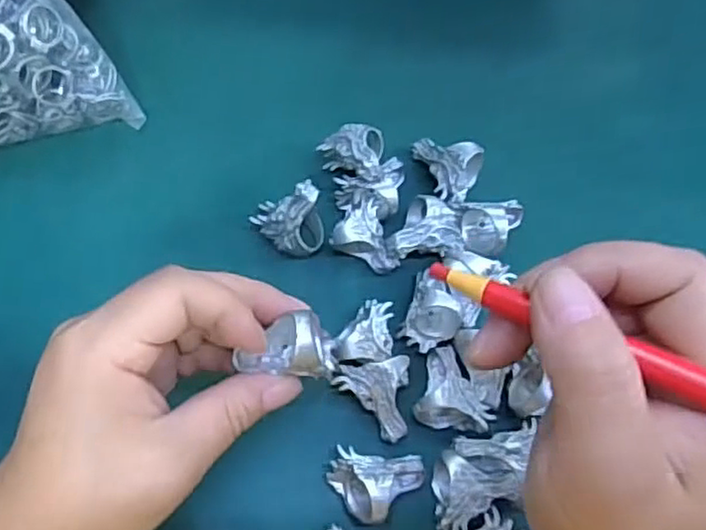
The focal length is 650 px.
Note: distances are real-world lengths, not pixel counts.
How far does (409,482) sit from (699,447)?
143 millimetres

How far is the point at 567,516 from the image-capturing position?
18.2 cm

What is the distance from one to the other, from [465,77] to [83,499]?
1.015ft

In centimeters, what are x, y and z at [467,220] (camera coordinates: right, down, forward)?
(5.9, -2.4, 34.9)

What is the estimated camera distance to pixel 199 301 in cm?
21.7

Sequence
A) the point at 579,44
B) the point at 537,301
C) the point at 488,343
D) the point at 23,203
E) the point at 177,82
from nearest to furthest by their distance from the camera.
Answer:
the point at 537,301, the point at 488,343, the point at 23,203, the point at 177,82, the point at 579,44

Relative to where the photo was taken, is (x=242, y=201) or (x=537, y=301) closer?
(x=537, y=301)

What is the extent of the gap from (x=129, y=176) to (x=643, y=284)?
260 millimetres

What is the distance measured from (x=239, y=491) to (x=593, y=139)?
27.5 centimetres

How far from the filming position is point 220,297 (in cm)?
22.2

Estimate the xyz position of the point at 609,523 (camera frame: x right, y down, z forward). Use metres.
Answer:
(0.064, 0.065, 0.177)

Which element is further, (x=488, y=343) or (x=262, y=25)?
(x=262, y=25)

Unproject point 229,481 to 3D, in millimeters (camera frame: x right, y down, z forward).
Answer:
(-56, 97, 297)

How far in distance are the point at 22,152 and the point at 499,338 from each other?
276mm

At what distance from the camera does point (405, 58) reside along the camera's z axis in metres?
0.391

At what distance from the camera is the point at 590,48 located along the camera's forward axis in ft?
1.375

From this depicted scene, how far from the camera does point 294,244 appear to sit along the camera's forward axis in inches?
12.61

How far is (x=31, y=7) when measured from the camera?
298mm

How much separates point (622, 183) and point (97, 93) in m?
0.296

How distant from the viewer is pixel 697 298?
18.0 centimetres

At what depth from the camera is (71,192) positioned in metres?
0.336

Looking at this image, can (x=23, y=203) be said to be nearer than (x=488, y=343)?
No

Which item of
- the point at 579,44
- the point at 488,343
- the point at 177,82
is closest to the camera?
the point at 488,343
